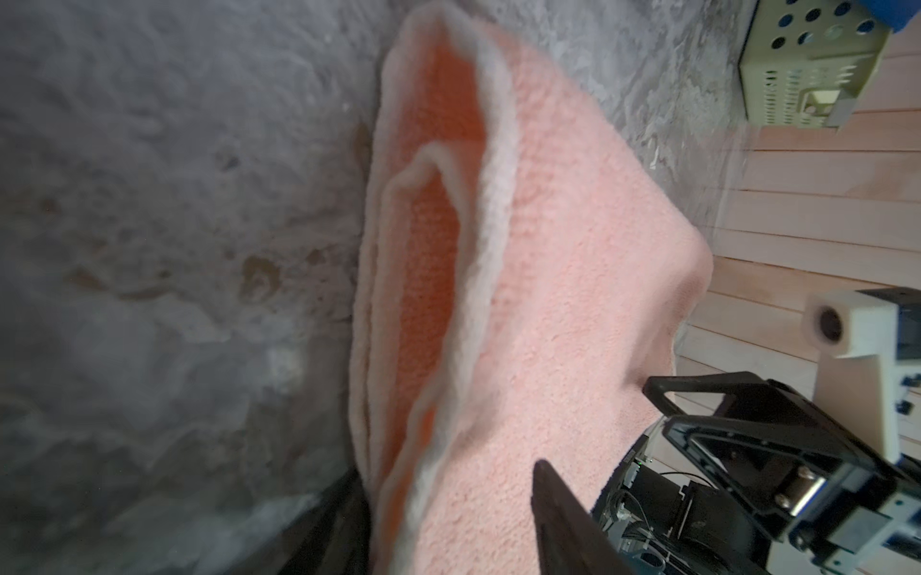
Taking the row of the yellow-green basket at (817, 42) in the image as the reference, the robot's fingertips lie below it.
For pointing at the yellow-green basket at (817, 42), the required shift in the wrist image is up.
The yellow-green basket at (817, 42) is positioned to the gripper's right.
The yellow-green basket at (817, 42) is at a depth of 25.5 cm.
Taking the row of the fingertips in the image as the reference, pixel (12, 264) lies above it.
